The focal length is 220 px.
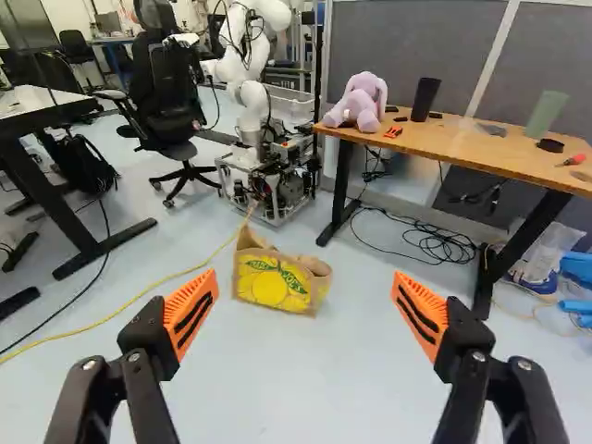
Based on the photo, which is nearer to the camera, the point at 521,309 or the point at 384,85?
the point at 384,85

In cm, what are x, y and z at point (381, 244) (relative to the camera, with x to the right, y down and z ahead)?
(48.9, 8.7, 140.7)

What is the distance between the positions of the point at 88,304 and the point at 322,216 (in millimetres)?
1396

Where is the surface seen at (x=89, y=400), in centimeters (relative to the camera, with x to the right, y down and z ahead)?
(-8.8, 6.9, 8.6)

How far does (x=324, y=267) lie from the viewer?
0.91 metres

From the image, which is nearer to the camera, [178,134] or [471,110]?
[471,110]

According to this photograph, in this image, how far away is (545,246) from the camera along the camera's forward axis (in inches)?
40.40

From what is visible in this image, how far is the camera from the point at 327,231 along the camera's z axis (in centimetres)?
142.4

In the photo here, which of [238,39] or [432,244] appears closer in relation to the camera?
[238,39]

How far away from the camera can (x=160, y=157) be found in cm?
237.5

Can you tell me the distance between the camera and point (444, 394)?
814 millimetres

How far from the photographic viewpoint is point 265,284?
1.02m

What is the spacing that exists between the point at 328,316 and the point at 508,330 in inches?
32.07

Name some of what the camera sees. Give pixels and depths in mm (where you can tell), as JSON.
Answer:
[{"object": "floor", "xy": [297, 388], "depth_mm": 829}, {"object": "yellow cord", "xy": [104, 320]}]

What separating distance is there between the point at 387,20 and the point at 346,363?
5.333 ft

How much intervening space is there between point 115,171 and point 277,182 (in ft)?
5.85

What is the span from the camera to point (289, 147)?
1275mm

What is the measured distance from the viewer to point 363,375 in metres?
0.86
